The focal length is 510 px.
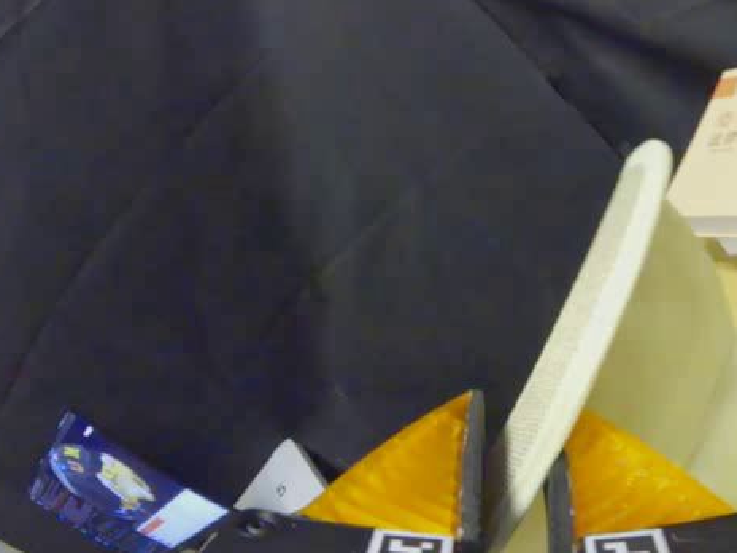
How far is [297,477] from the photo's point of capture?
937mm

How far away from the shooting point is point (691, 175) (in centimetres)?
47.3

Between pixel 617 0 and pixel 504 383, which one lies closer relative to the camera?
pixel 617 0

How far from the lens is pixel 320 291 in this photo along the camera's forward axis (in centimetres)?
95.1

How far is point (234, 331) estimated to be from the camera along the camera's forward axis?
0.924m

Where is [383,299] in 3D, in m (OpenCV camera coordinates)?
(0.027, 0.050, 0.978)

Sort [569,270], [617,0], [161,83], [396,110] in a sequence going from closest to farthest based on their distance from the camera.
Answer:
1. [617,0]
2. [161,83]
3. [396,110]
4. [569,270]

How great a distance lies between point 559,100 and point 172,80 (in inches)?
29.49

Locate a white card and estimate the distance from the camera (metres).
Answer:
(283, 480), 0.955 metres

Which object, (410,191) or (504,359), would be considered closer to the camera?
(410,191)

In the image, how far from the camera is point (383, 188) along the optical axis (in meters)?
0.928

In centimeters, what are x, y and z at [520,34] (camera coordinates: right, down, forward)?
(27.9, -54.2, 86.5)

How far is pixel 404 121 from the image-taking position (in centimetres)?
89.9

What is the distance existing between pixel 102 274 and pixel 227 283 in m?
0.241

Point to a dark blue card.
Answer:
(116, 493)

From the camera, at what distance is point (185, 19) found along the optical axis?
2.527ft

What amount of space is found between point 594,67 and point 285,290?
74.9 centimetres

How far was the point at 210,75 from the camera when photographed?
811mm

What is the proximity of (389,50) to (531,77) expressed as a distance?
0.286 metres
